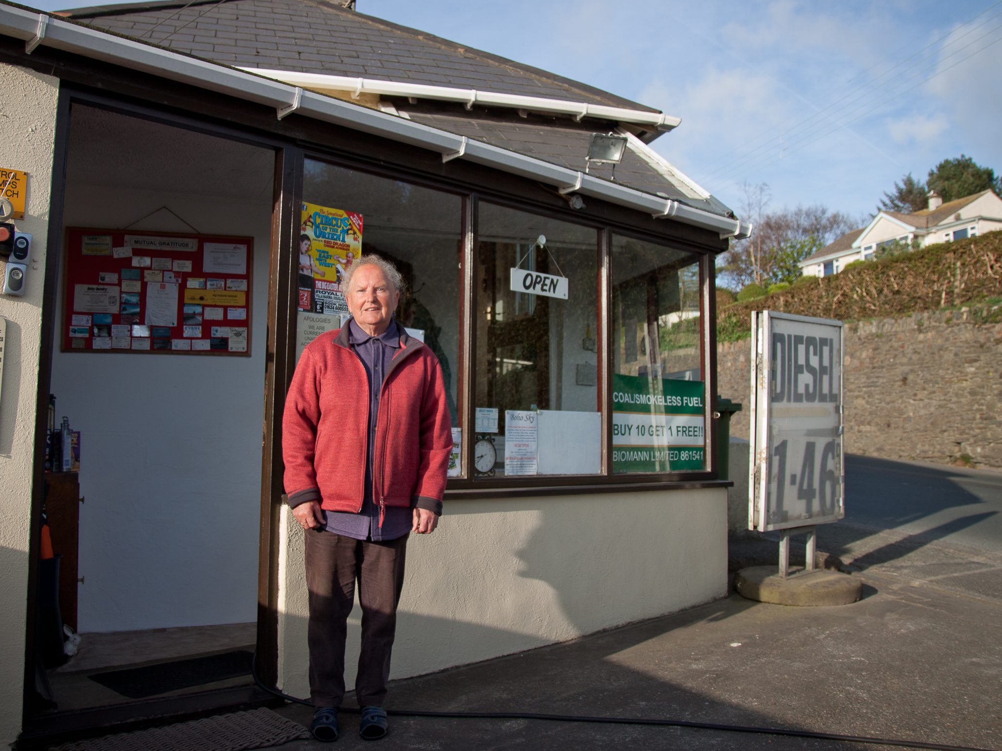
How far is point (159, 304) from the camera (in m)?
5.332
